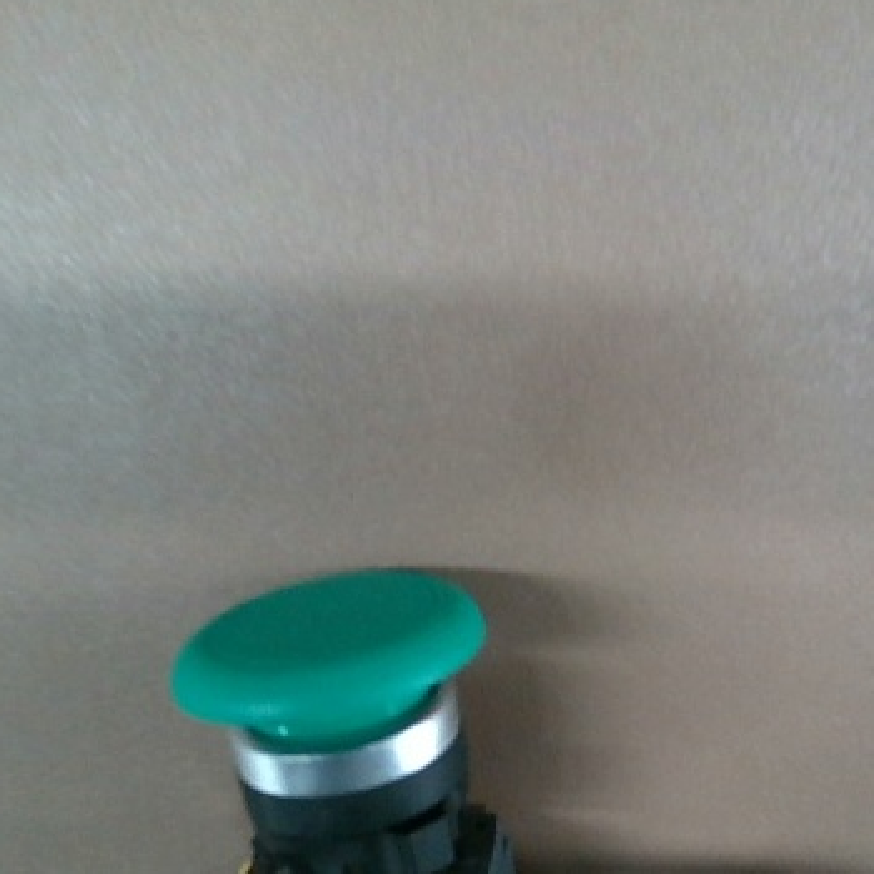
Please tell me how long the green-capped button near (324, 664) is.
3.7 centimetres end to end.

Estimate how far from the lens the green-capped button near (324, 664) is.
Roughly 11.3 centimetres from the viewpoint.

